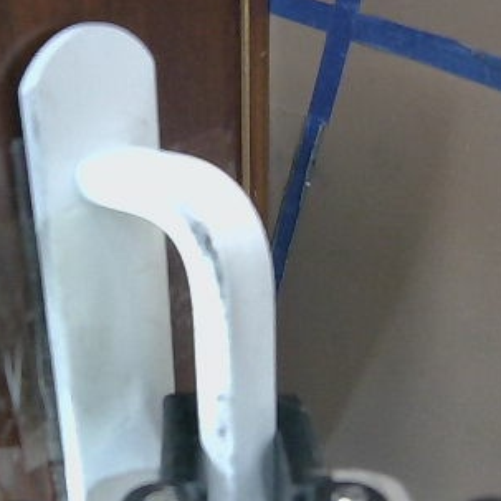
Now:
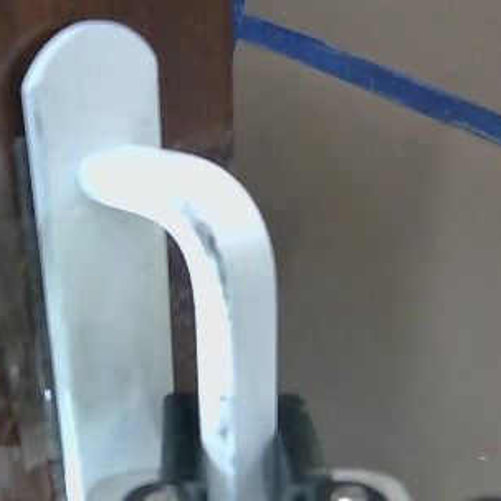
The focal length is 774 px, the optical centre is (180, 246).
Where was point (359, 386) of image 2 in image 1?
[490, 423]
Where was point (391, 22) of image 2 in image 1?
out of view
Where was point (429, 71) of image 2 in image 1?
out of view
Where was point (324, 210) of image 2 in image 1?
[453, 230]
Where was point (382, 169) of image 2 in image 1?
out of view
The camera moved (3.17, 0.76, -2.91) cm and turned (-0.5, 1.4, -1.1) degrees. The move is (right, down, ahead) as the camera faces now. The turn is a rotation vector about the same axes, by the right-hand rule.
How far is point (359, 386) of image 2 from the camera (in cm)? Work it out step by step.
Match in image 1: (490, 423)
Lens distortion: small
With the camera's turn undone = (490, 423) rotated by (0.5, -1.4, 1.1) degrees = (464, 420)
Parallax in x = 464 - 359 = 105 px
Pixels from centre = 464 - 180 = 284 px
Depth = (focal length * move right - pixels from centre * move ahead) / parallax = (774 * 3.17 - 284 * (-2.91)) / 105 = (2453.58 - (-826.44)) / 105 = 3280.02 / 105 = 31.2 cm
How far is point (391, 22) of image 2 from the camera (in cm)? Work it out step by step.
Match in image 1: out of view, so can't triangulate
Estimated depth: about 25.5 cm
